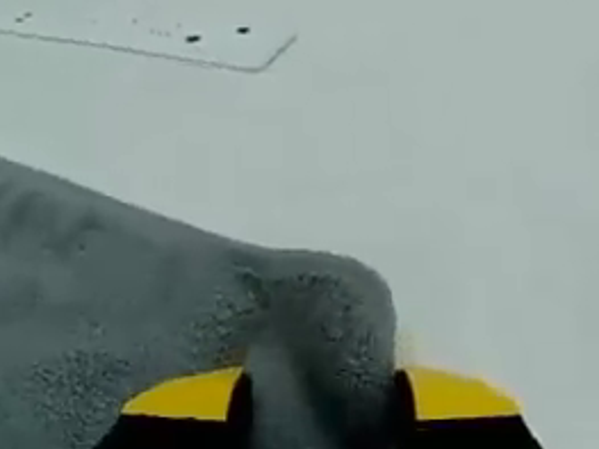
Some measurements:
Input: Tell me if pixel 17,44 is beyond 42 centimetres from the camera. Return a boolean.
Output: false
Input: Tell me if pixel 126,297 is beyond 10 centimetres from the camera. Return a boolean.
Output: true
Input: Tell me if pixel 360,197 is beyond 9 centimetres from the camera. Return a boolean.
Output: true
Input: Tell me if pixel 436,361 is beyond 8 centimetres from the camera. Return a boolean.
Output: true
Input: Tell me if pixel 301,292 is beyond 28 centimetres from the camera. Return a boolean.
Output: false
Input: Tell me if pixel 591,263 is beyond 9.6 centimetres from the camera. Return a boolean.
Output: true
